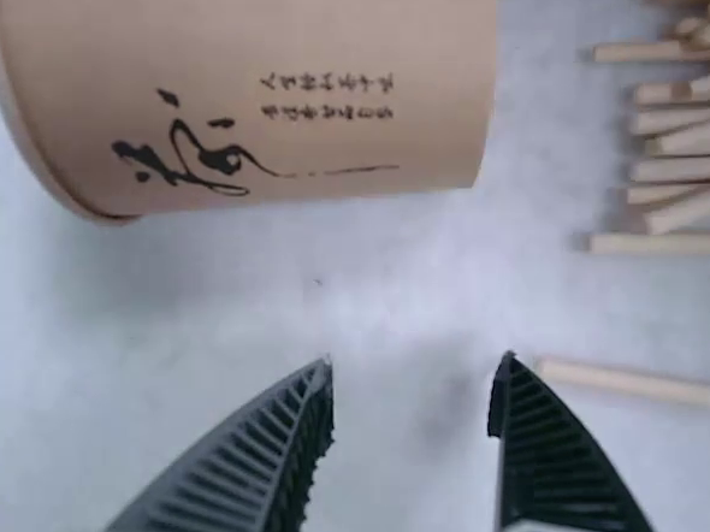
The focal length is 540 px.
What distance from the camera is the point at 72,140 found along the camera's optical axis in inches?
3.65

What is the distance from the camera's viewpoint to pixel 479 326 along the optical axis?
0.15 metres

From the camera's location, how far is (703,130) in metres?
0.13

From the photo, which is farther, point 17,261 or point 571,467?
point 17,261

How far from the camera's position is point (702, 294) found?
0.14 m

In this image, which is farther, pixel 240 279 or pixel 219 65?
pixel 240 279

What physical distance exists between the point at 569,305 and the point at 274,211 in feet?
0.29

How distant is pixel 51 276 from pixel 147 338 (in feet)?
0.12

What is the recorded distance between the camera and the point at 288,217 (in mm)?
164

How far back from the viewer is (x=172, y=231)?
17.1 centimetres

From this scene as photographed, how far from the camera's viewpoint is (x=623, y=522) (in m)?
0.08

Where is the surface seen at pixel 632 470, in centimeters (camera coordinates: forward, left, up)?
(13.3, -6.8, -5.0)

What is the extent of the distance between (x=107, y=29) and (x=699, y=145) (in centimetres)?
13.3

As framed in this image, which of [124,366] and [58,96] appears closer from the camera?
[58,96]

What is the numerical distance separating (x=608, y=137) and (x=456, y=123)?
6.9 centimetres

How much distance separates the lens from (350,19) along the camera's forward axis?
0.287 feet

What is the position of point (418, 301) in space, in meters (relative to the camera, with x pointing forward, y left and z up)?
(0.152, -0.018, -0.010)

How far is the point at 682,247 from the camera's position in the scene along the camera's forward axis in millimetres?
135

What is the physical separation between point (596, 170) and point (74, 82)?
0.404ft

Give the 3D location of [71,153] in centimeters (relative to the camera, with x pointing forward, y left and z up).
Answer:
(9.4, 4.9, 1.9)
